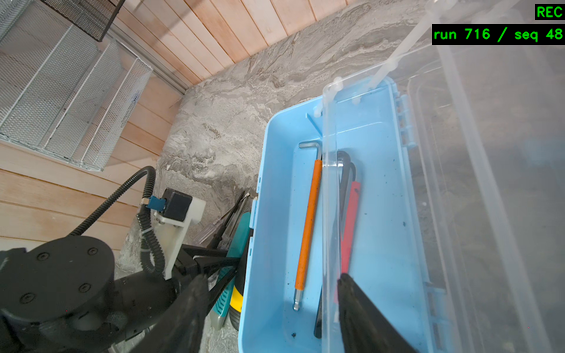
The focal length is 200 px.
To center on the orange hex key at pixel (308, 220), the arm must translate right.
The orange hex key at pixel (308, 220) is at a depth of 25.5 cm.
